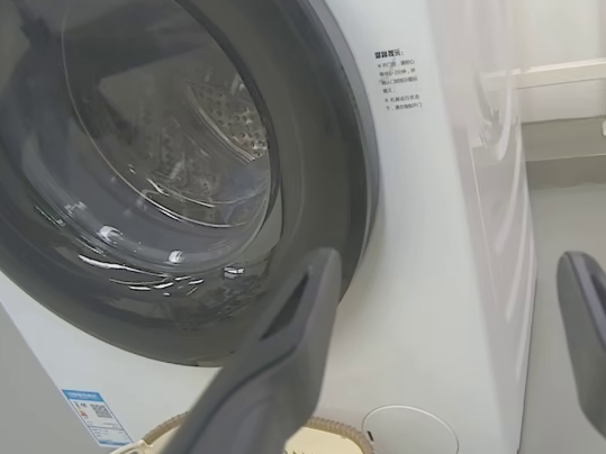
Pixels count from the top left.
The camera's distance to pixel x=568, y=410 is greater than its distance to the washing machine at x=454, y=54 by two hundred thirty-one millimetres.
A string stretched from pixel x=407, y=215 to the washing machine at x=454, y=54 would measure one hundred thirty-seven millimetres.
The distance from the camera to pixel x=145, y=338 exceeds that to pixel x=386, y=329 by ninety-two millimetres.
